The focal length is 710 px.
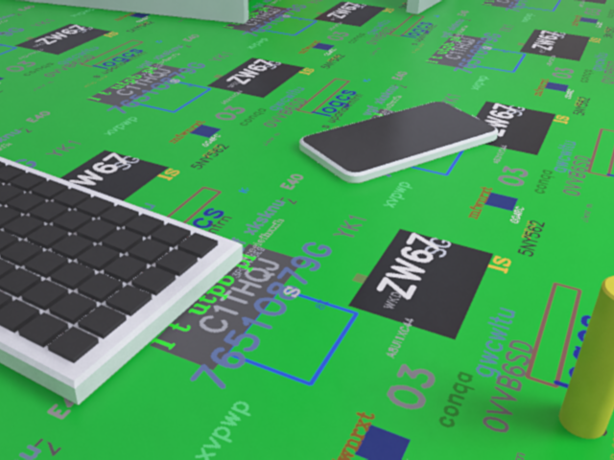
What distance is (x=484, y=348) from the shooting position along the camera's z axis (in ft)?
1.16

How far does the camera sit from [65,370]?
12.10 inches

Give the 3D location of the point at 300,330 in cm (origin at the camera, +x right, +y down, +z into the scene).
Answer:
(-0.3, 5.0, 35.7)

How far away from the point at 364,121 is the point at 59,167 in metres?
0.23

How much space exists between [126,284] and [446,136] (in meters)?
0.28

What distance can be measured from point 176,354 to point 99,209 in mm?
120

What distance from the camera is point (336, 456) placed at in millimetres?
293

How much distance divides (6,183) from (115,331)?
168 millimetres

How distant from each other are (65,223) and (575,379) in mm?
275

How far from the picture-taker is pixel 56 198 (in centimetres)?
42.3

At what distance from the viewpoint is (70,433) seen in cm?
29.6

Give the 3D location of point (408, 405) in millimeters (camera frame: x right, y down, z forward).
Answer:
(45, 78, 318)

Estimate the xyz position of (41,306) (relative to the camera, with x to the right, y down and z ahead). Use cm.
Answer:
(-12.9, 3.7, 33.9)

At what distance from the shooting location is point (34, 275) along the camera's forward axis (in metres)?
0.36

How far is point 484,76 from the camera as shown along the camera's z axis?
664 millimetres

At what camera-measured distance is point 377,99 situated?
24.06 inches

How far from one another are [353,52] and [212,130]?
0.735 ft

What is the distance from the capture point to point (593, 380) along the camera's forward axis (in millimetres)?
290
